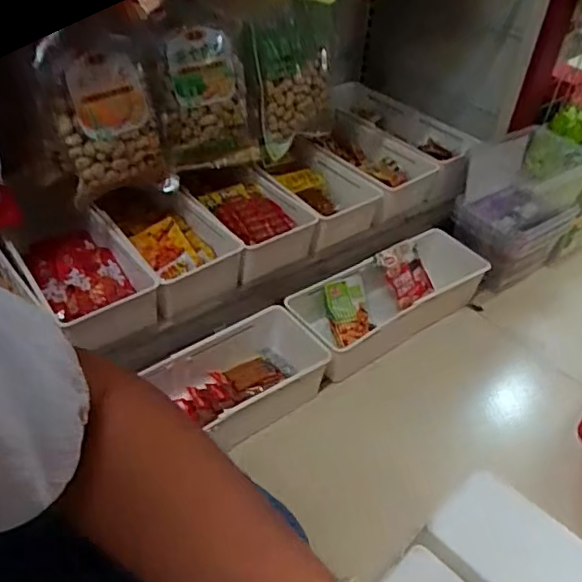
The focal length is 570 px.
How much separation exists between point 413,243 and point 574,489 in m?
0.491

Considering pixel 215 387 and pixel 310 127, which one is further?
pixel 310 127

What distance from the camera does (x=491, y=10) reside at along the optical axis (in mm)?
1043

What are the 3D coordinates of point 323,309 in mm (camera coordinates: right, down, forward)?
(55, 32, 981)

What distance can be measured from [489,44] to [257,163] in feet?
1.875

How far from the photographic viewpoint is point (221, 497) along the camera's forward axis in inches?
11.33

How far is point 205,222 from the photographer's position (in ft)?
2.822

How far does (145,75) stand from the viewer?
69.8 cm

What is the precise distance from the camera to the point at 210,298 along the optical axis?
833 millimetres

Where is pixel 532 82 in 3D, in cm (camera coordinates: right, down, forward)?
(45.9, -39.6, 107.9)

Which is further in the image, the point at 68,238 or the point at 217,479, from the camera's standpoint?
the point at 68,238

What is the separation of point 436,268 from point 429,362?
0.603 ft

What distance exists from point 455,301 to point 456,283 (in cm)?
5.7

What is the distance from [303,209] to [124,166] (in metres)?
0.281

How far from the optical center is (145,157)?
2.495ft

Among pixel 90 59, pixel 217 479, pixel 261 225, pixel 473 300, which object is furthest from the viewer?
pixel 473 300

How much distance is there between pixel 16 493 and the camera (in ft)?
0.808

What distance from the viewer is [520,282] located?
1138 mm

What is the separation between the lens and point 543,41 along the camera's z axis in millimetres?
1057

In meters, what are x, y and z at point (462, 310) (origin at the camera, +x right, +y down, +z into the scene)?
(0.324, 0.038, 1.074)

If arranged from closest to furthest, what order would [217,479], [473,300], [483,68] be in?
[217,479]
[473,300]
[483,68]

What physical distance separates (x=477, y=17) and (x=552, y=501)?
0.862 meters

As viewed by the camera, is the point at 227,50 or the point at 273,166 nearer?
the point at 227,50
